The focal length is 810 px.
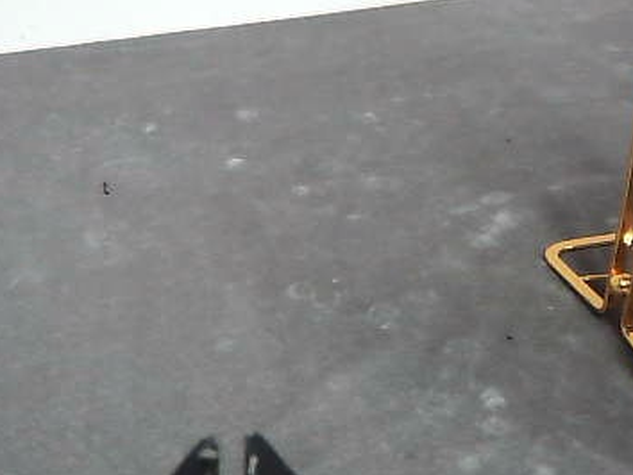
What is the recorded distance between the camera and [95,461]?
0.279 meters

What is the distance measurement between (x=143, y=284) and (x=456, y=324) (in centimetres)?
14.2

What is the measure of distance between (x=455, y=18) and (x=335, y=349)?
1.412ft

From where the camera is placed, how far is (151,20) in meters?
0.680

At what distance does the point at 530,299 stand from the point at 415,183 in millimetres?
114

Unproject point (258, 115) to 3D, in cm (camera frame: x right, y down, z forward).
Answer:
(-3.8, -8.0, 53.5)

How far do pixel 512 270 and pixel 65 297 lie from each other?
0.203 metres

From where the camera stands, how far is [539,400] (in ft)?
0.992

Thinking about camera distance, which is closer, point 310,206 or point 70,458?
point 70,458

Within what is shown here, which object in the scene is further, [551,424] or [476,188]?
[476,188]

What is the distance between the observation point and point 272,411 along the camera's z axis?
299 mm

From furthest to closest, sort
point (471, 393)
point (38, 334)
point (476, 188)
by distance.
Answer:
point (476, 188) → point (38, 334) → point (471, 393)

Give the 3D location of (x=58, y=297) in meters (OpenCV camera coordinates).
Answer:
(-0.119, 0.028, 0.366)

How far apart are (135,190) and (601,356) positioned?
0.845ft

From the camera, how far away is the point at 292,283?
37.0 cm

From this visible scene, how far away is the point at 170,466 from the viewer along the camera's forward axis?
27.6 centimetres

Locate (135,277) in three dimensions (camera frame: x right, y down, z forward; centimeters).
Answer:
(-8.6, 1.9, 37.7)

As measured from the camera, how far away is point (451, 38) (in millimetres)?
644

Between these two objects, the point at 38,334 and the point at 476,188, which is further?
the point at 476,188

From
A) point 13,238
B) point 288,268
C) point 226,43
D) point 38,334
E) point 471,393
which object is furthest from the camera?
point 226,43

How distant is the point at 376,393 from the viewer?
12.05 inches

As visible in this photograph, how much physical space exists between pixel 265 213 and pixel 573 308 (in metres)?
0.158

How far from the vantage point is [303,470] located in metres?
0.274
